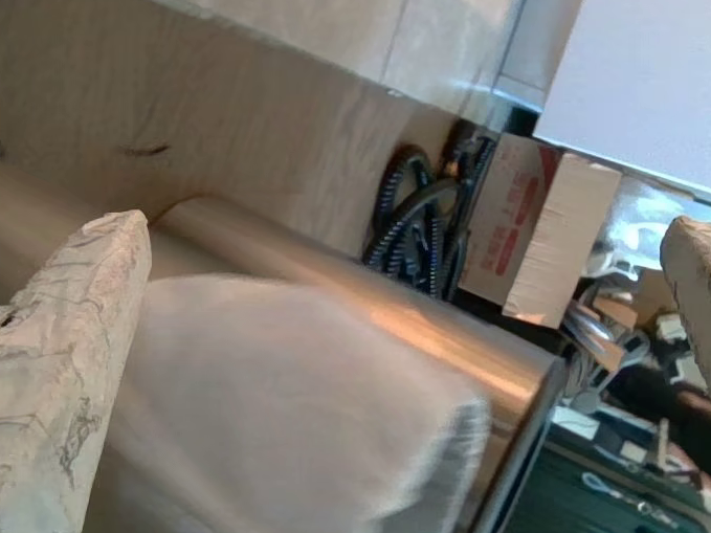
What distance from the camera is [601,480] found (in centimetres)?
147.9

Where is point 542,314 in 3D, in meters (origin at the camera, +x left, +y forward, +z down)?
(-0.342, 1.233, 0.088)

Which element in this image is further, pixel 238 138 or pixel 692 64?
pixel 692 64

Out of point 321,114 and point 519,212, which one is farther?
point 519,212

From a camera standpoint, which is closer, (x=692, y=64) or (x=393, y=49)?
(x=393, y=49)

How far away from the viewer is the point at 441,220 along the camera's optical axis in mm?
1009

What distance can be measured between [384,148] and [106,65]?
464 mm

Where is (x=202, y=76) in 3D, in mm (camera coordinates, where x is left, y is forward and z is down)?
(112, 501, -139)

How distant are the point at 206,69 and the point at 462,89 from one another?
58.3 cm

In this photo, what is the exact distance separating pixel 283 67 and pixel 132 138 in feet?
0.574

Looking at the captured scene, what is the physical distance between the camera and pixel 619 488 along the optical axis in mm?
1478

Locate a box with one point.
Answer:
(536, 225)

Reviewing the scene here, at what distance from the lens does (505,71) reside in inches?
44.54

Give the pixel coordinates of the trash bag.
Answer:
(269, 405)

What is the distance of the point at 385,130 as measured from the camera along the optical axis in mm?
824

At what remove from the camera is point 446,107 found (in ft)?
3.201

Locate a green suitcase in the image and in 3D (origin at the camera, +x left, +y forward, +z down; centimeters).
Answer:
(604, 531), at (-51.1, 136.9, 54.4)

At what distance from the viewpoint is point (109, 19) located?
409 mm

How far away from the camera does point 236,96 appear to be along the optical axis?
0.545 metres

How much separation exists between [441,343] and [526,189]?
0.905m
